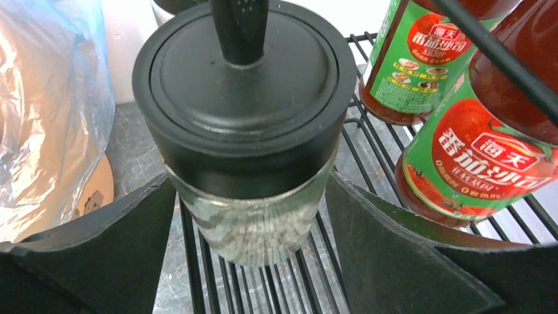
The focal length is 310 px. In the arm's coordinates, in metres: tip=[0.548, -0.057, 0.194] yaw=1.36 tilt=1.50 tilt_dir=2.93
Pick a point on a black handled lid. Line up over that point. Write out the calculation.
Black handled lid: pixel (242, 97)
Where the gripper would land: (255, 267)
Gap right in the picture ≈ 0.000 m
Gap up in the picture ≈ -0.018 m (measured parallel to the ground, though from here the point appears above the landing spot)
Picture right, in the arm's axes = (cos(yaw), sin(yaw)) = (cos(1.36), sin(1.36)) = (0.209, 0.978)
Picture up, in the arm's axes = (-sin(yaw), cos(yaw)) = (-0.978, 0.209)
Move = gap right × picture right + gap up × picture up = 0.000 × (0.209, 0.978) + (-0.018) × (-0.978, 0.209) = (0.018, -0.004) m
Target = tip + move = (0.548, -0.057) + (0.018, -0.004) = (0.566, -0.061) m
Length of the move = √(0.018² + (-0.004)²) = 0.018 m
Lined up before the move (within 0.02 m)? 0.018 < 0.02, so yes
